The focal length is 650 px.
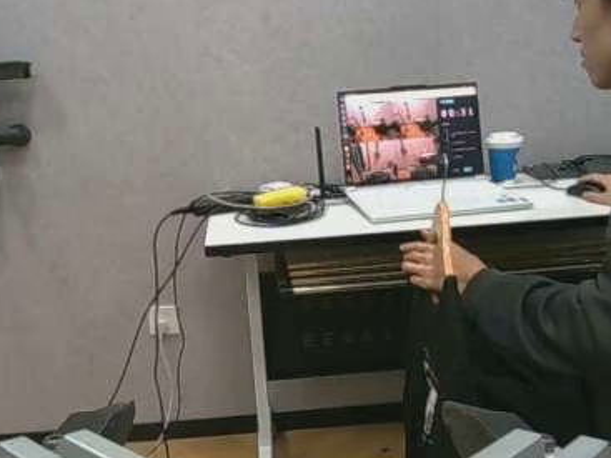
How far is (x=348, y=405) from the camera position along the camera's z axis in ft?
6.58

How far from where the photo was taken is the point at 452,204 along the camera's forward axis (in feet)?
4.76

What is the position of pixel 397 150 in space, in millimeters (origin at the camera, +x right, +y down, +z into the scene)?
(220, -189, 1622)

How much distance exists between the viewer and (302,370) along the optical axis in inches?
68.23

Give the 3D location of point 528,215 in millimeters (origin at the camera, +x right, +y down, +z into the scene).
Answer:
(458, -26, 1384)

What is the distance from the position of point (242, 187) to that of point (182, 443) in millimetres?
801

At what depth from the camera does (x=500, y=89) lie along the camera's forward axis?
1.82 m

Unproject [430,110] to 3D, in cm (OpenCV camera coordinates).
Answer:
(30.2, -28.7, 163.7)

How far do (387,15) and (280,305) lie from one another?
2.638 ft

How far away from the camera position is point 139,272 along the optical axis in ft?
6.03

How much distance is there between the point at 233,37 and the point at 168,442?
1.19 metres

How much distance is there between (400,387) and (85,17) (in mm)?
1381

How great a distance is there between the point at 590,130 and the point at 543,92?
178 mm

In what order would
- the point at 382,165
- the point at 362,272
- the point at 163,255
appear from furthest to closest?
the point at 163,255, the point at 382,165, the point at 362,272

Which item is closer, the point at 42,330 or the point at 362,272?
the point at 362,272

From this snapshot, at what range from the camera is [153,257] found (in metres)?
1.82

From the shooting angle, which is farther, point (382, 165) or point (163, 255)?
point (163, 255)

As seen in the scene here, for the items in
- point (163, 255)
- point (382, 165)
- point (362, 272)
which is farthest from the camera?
point (163, 255)

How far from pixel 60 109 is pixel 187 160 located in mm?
361

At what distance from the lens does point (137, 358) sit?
1892 mm

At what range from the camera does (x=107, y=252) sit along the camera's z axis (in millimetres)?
1812

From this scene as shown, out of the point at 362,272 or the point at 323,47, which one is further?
the point at 323,47

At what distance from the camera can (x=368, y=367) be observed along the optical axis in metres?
1.75
